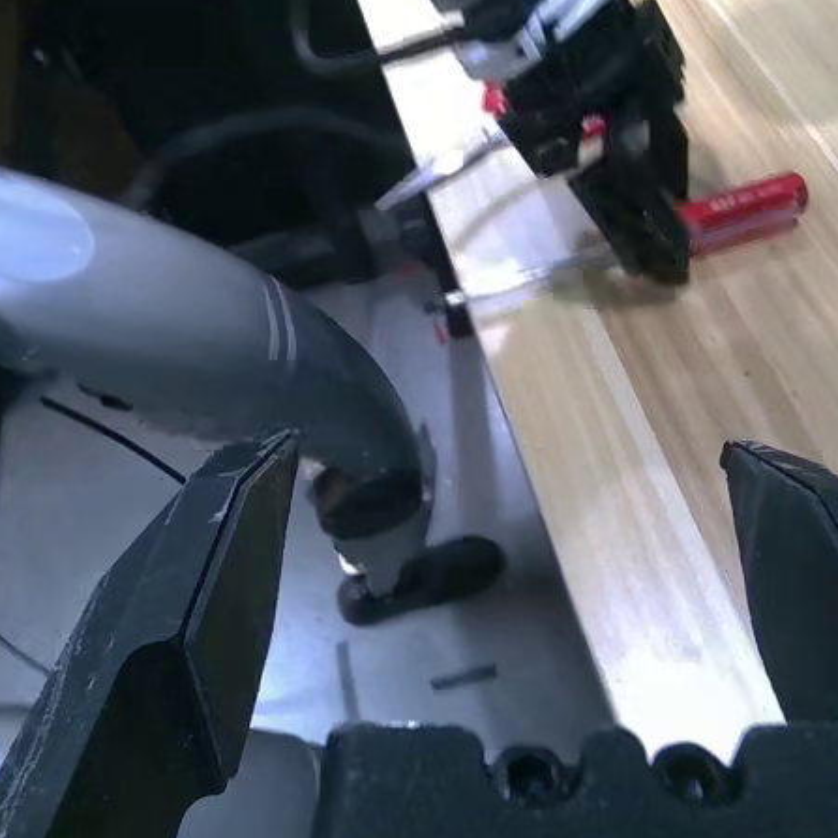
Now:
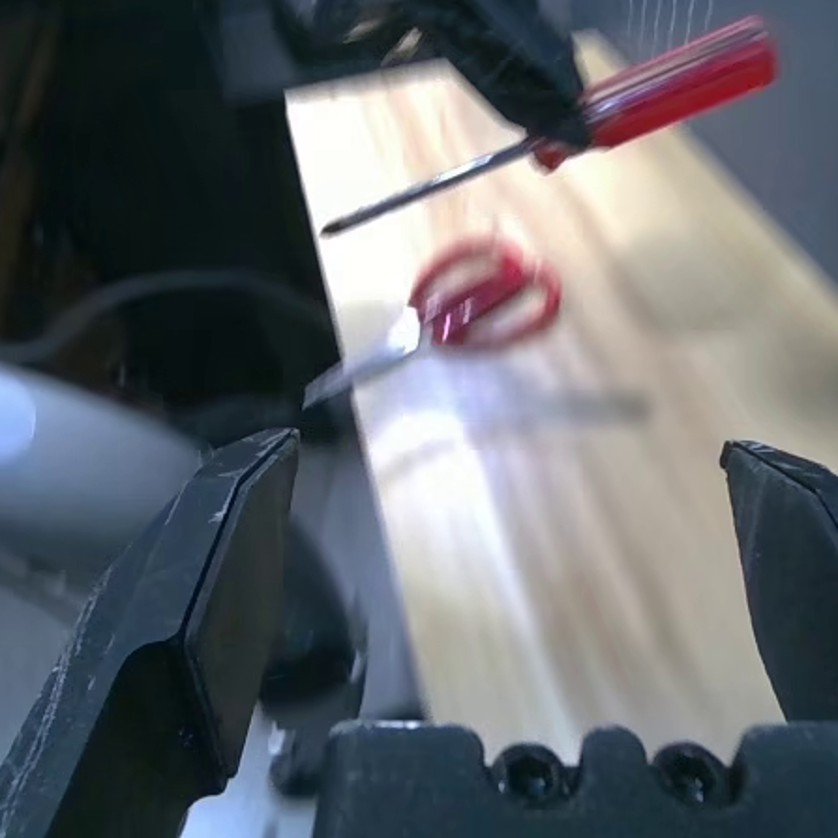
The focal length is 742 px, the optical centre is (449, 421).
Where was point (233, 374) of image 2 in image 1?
[264, 208]
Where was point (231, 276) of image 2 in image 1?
[255, 97]
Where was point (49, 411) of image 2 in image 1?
[104, 231]
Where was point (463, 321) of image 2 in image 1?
hidden
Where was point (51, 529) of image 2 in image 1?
[124, 355]
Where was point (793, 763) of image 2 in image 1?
on the gripper
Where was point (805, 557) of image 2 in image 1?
on the gripper
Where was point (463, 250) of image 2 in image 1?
hidden
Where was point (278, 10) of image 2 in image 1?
out of view
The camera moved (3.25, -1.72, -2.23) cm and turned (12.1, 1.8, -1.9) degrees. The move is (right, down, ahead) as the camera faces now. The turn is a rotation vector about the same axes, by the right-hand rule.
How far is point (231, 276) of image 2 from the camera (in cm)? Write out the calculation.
In image 1: (255, 97)
Lens distortion: small
With the camera's turn undone = (255, 97) rotated by (-12.1, -1.8, 1.9) degrees = (251, 262)
Disparity in x = 251 − 231 = 20 px
Pixels from centre = 251 − 449 = -198 px
Depth = (focal length × move right − pixels from centre × move ahead) ÷ disparity = (742 × 3.25 − (-198) × (-2.23)) ÷ 20 = (2411.5 − 441.54) ÷ 20 = 1969.96 ÷ 20 = 98.5 cm
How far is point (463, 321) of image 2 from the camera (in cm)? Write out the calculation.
In image 1: hidden, so can't triangulate
Estimated depth ≈ 43.9 cm
